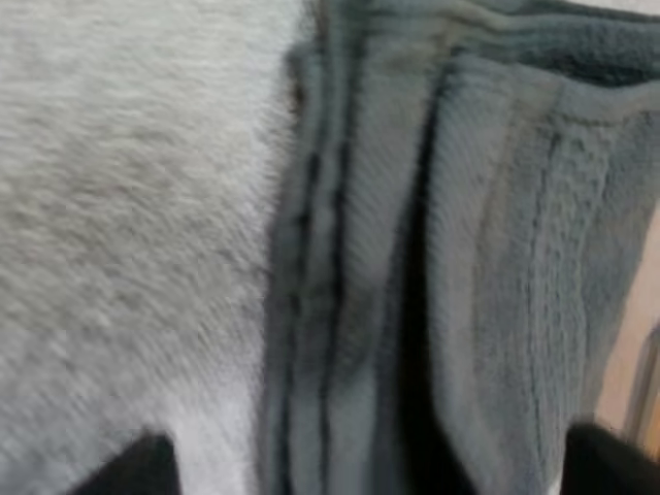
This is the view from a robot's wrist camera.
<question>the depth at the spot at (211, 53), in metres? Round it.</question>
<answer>0.10 m</answer>
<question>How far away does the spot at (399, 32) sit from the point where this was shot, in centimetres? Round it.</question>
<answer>13 cm</answer>
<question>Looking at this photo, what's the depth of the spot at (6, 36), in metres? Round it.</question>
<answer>0.08 m</answer>
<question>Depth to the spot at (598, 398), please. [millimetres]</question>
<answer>354 mm</answer>
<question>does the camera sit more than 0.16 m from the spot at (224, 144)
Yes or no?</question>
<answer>no</answer>
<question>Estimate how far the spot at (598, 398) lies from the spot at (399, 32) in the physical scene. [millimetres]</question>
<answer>285 mm</answer>
